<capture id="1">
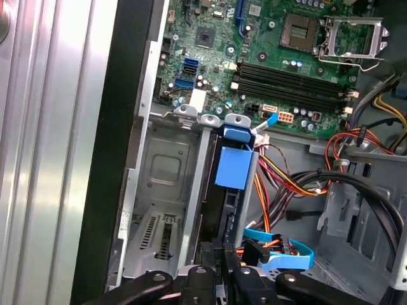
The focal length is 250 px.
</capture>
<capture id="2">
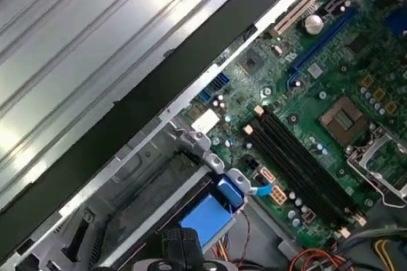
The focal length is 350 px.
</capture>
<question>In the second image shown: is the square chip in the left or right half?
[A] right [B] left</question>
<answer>A</answer>
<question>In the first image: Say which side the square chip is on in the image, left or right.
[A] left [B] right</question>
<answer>B</answer>
